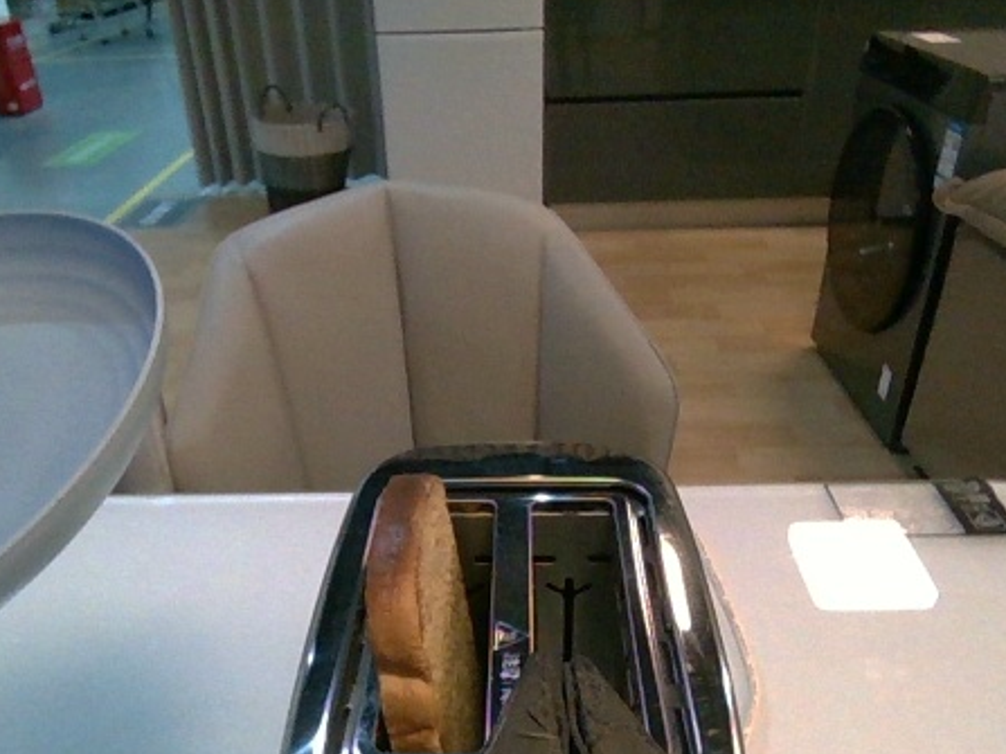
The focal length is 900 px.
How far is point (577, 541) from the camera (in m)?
0.413
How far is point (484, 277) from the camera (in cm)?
91.3
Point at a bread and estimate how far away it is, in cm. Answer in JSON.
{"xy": [424, 613], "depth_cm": 30.6}
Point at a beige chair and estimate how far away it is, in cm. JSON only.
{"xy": [419, 318], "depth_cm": 92.5}
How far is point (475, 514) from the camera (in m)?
0.407
